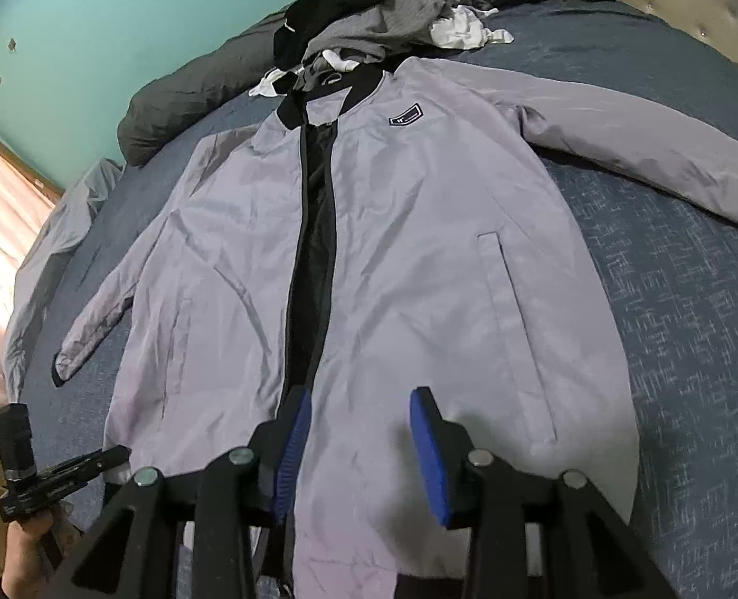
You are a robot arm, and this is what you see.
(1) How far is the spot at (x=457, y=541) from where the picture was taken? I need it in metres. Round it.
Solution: About 0.12 m
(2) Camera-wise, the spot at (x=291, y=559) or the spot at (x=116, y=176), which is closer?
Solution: The spot at (x=291, y=559)
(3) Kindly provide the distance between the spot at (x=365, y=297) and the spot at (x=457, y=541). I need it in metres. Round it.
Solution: About 0.16 m
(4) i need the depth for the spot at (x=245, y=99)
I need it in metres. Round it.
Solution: About 0.70 m
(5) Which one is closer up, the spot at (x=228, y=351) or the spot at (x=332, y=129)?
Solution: The spot at (x=228, y=351)
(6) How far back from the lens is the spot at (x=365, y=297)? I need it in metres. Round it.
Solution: About 0.22 m
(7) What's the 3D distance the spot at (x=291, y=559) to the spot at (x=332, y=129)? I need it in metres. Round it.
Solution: About 0.46 m
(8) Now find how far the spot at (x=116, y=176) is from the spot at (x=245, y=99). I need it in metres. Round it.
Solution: About 0.75 m
